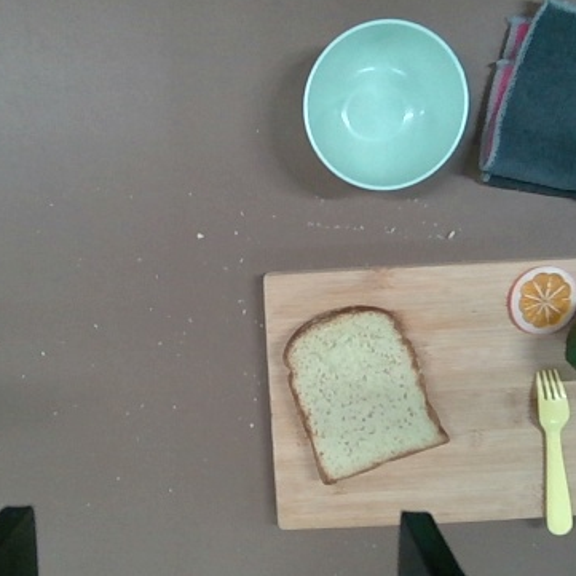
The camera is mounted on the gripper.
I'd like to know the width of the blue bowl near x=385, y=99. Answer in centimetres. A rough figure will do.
12 cm.

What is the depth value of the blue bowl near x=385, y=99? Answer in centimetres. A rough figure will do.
49 cm.

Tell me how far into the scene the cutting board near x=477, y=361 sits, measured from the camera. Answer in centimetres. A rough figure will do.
53 cm.

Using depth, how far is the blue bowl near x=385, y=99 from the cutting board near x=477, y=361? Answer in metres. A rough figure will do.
0.23 m.

